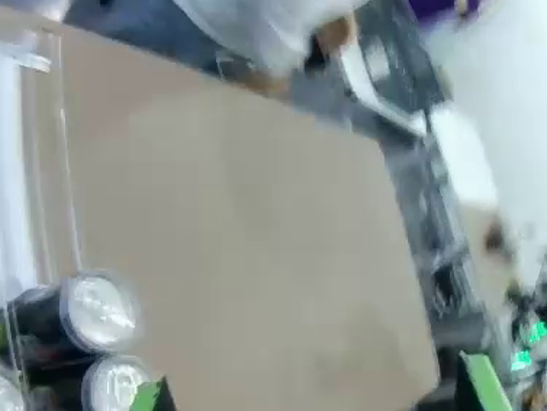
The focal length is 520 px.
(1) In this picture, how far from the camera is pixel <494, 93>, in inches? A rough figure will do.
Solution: 163 in.
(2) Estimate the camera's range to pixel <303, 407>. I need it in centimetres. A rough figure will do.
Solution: 70 cm.
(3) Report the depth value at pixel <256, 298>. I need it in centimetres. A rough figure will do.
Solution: 70 cm.
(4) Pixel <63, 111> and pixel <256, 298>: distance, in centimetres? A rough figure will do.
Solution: 35 cm.
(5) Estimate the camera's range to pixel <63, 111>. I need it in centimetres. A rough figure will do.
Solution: 53 cm.
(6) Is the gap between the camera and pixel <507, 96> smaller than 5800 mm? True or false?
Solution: True.
